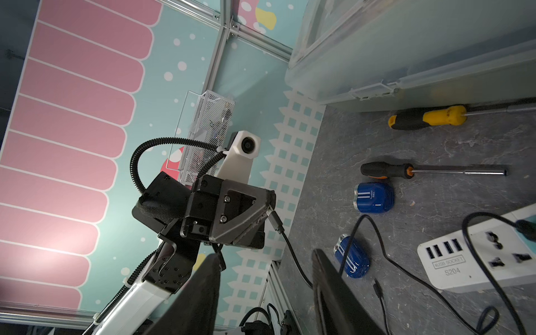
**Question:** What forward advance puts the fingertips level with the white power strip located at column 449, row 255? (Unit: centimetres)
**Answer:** I'd say 9.1 cm.

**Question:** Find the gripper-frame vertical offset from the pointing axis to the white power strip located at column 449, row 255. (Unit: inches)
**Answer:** The up/down move of the end effector in its own frame that lines it up with the white power strip located at column 449, row 255 is 4.0 in down.

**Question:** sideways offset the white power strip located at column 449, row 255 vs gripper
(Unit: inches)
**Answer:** Roughly 8.6 in to the right for the white power strip located at column 449, row 255.

